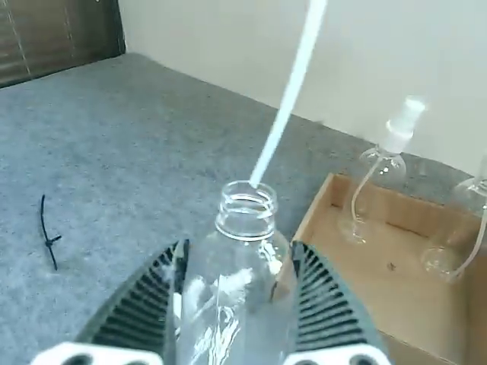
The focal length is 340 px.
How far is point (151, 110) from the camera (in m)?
0.533
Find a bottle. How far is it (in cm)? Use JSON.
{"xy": [381, 166], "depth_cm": 28.7}
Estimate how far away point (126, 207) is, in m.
0.362
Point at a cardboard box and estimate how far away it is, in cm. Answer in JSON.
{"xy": [430, 319], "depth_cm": 27.6}
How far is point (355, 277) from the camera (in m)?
0.305
